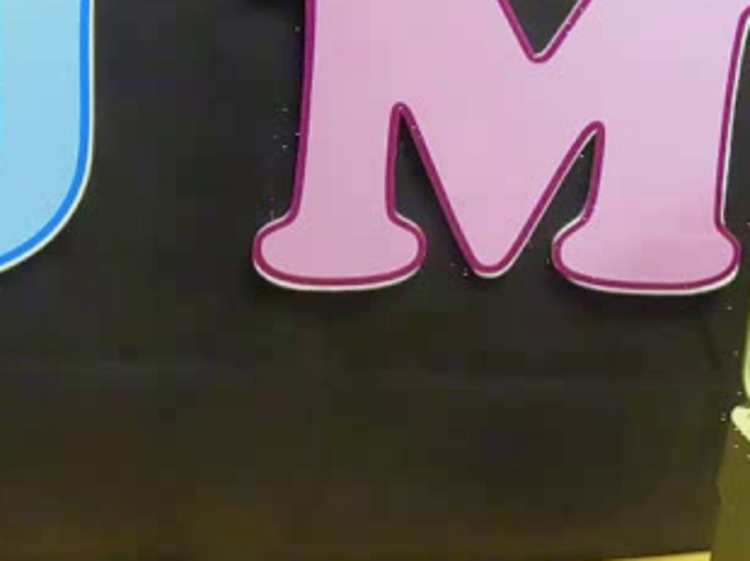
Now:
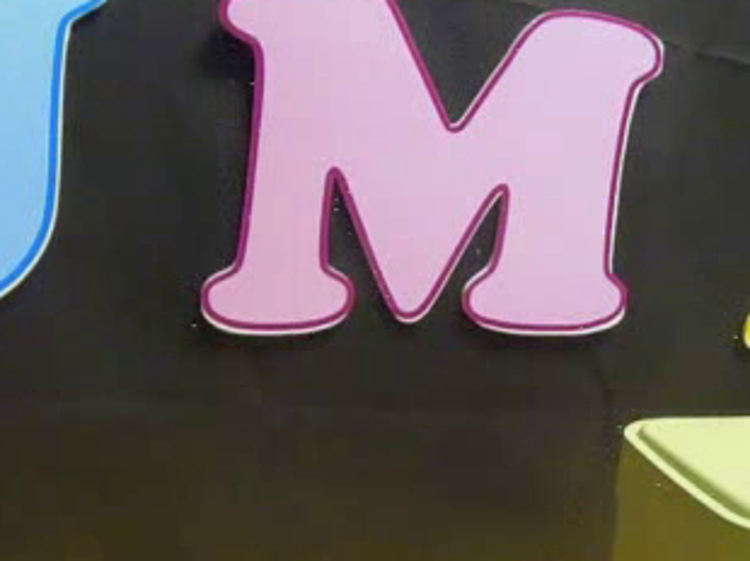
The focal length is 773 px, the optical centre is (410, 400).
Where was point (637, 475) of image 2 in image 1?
[741, 457]
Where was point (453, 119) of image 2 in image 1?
[537, 49]
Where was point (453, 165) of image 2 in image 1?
[538, 100]
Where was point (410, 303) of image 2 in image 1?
[491, 256]
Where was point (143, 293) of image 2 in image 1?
[192, 247]
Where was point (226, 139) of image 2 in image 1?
[276, 76]
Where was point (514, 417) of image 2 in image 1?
[611, 383]
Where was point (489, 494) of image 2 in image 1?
[582, 470]
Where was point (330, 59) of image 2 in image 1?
out of view
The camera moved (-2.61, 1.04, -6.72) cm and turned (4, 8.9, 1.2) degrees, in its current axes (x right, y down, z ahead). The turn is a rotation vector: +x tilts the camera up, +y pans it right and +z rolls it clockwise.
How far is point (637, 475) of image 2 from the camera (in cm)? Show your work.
Same point in image 1: (741, 457)
Lens distortion: too large to triangulate
Depth by eye ~ 44.7 cm
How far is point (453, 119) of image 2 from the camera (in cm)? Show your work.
Same point in image 1: (537, 49)
Lens distortion: too large to triangulate
Depth by eye ~ 53.1 cm
